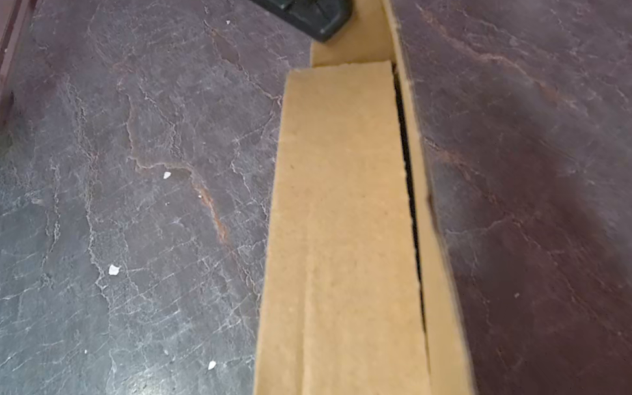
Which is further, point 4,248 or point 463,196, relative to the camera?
point 4,248

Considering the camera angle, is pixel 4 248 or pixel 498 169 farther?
pixel 4 248

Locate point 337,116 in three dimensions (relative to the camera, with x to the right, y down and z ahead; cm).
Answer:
(0.7, -2.4, 14.0)

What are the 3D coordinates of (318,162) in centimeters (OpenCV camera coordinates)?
(0.1, -0.9, 12.9)

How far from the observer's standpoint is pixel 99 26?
49.5 centimetres

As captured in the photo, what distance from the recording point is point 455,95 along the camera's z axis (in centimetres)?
35.1

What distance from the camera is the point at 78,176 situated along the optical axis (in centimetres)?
36.5

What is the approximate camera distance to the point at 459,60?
0.38 m

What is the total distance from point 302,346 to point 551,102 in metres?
0.32

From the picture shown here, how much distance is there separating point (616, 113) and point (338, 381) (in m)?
0.33

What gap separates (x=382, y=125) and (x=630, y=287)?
203mm

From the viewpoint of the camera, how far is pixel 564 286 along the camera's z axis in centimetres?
24.6

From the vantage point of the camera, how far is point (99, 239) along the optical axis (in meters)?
0.32

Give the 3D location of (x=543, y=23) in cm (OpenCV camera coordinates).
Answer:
(20.2, -14.3, 38.6)

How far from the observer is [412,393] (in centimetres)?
8.3

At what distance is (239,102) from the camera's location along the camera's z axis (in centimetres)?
38.7

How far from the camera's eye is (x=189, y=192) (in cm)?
33.6

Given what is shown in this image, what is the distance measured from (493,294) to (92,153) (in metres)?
0.33

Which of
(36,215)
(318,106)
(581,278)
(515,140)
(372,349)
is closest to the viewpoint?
(372,349)

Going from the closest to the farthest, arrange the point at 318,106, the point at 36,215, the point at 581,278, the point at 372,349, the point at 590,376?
the point at 372,349
the point at 318,106
the point at 590,376
the point at 581,278
the point at 36,215

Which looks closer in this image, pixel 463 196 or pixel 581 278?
pixel 581 278

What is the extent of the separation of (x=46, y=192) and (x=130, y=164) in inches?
2.65

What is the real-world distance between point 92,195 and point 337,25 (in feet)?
0.89
